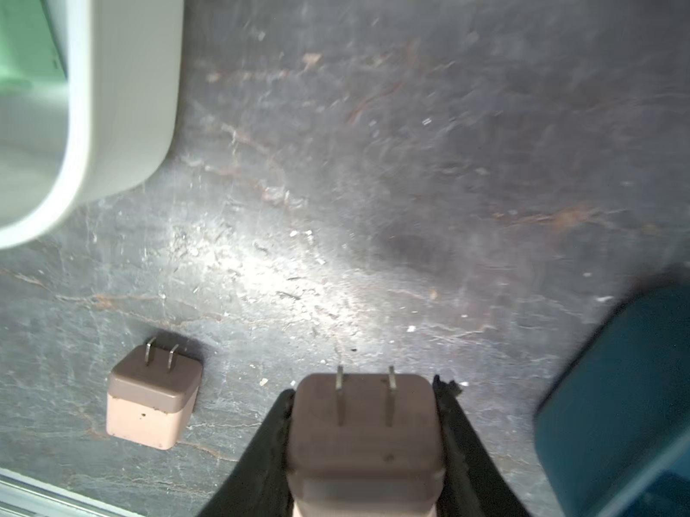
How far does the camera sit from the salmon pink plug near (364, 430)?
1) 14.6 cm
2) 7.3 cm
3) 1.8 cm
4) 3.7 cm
2)
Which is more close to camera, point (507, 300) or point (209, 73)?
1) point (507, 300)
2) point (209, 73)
2)
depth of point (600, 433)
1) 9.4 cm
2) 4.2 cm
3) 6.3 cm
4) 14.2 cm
4)
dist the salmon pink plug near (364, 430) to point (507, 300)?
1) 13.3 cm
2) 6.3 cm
1)
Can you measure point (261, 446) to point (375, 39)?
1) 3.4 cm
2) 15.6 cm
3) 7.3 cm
2)
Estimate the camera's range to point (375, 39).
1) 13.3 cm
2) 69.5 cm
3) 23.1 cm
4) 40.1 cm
1)
